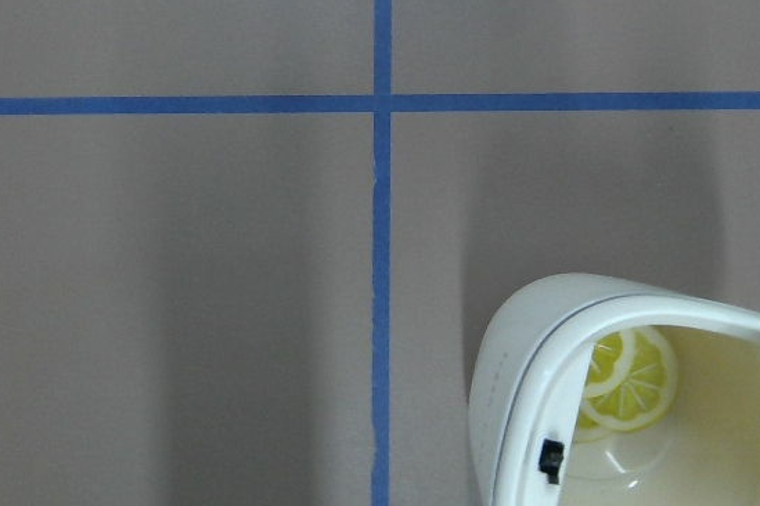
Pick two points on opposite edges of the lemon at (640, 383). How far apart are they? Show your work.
Real size ≈ 5.5 cm
Edges: (609, 427), (668, 344)
Apparent size = √((668 − 609)² + (427 − 344)²) = 102 px
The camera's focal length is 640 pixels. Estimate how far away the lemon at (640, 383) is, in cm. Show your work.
Depth = focal length × real size / apparent size = 640 × 5.5 / 102 = 34.5 cm
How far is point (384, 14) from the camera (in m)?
0.371
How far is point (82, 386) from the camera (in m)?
0.367
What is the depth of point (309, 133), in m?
0.369
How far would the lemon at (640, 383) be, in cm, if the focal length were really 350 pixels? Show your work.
Depth = focal length × real size / apparent size = 350 × 5.5 / 102 = 18.9 cm
